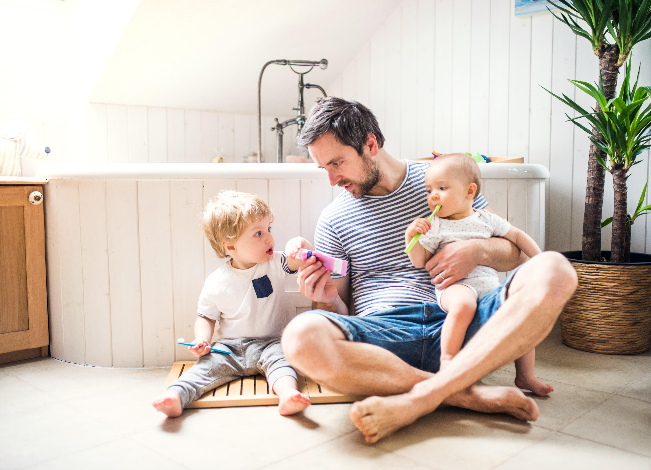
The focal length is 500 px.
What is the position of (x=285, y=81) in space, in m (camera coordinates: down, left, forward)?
(-0.91, 0.24, 2.96)

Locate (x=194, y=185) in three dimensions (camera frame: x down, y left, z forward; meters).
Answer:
(-0.16, 0.42, 1.60)

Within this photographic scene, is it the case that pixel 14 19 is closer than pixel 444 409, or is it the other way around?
pixel 444 409

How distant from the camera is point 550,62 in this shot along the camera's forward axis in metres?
2.16

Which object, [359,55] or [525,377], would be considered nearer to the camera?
[525,377]

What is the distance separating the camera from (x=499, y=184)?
176 centimetres

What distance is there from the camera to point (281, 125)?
2.70 metres

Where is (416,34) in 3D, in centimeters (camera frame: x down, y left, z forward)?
(-107, -48, 267)

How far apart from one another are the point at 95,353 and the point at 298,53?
190 cm

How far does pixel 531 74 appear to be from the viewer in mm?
2230

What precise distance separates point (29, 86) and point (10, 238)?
1.22 m

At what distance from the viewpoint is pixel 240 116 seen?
122 inches

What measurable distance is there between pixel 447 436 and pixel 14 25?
271 centimetres

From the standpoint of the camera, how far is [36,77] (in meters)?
2.54

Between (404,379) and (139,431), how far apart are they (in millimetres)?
629

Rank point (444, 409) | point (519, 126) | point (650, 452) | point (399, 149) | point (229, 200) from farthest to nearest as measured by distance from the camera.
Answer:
point (399, 149)
point (519, 126)
point (229, 200)
point (444, 409)
point (650, 452)

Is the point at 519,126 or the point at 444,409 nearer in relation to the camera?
the point at 444,409

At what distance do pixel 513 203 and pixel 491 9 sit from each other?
1.11 meters

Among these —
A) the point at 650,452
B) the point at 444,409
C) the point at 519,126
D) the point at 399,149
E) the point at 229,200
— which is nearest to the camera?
the point at 650,452

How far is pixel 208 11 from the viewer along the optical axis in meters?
2.35

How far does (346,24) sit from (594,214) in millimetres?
1640

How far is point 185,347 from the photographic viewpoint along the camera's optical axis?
1638mm

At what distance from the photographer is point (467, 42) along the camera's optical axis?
2453 mm
